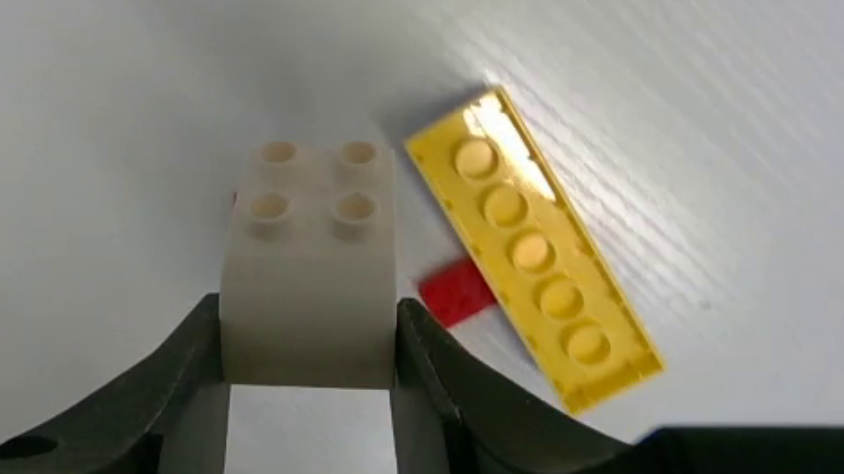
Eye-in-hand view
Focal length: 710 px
What is the longest dimension of the yellow brick at (500, 194)? Round it.
=> 0.09 m.
Quick check: width of the yellow brick at (500, 194)? Round it.
=> 0.03 m.
depth of the yellow brick at (500, 194)
Round it.
=> 0.20 m.
